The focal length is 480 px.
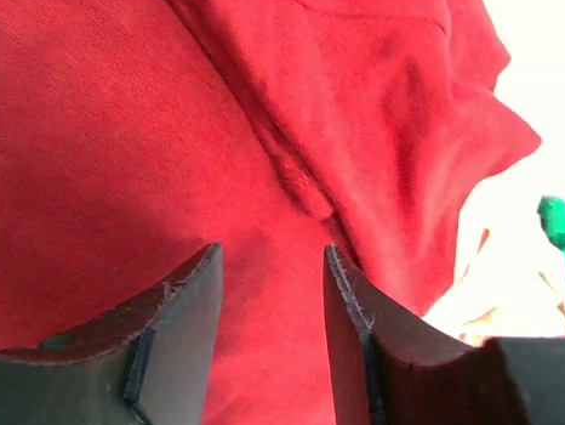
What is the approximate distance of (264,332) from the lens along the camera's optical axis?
190mm

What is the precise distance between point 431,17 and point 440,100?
0.031 metres

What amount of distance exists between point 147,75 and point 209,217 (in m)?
0.049

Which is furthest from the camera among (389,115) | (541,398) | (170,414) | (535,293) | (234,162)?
(535,293)

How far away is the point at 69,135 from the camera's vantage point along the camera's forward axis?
0.115 meters

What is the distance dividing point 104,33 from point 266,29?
45 mm

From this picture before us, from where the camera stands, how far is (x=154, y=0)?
124mm

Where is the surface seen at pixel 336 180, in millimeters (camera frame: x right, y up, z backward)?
(20, 12, -175)

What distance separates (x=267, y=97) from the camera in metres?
0.145

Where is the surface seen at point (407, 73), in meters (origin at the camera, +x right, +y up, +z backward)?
(0.048, 0.053, -0.178)

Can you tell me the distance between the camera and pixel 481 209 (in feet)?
1.214

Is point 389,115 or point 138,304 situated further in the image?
point 389,115

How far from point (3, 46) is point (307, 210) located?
4.49 inches

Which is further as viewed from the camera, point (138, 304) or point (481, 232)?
point (481, 232)

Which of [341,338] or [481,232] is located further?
[481,232]

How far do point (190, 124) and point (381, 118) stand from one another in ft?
0.267

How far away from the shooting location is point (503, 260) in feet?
1.180

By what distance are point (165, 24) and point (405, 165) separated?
0.114 meters

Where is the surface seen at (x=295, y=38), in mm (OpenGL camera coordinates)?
(4, 55, -147)

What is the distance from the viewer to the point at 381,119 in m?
0.187

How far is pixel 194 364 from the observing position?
0.360ft

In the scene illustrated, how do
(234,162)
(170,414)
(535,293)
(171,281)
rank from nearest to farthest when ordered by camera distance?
(170,414) < (171,281) < (234,162) < (535,293)

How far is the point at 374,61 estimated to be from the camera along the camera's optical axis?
0.176 meters
